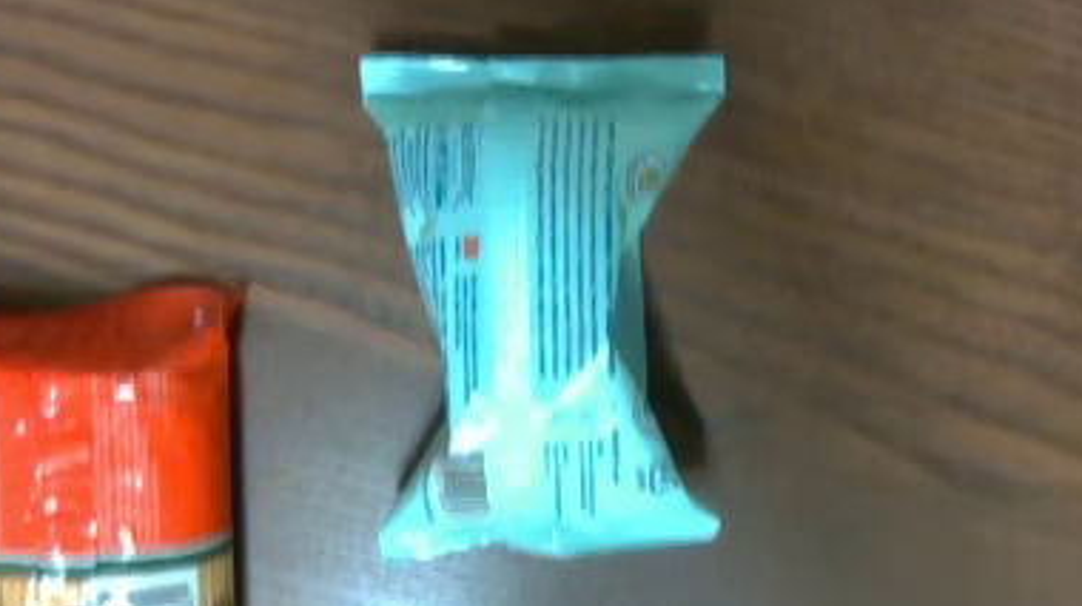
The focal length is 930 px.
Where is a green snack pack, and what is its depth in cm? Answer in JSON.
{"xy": [536, 140], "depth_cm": 22.2}
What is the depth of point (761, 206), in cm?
25.7
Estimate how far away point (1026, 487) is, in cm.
26.8
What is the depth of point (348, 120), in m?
0.25
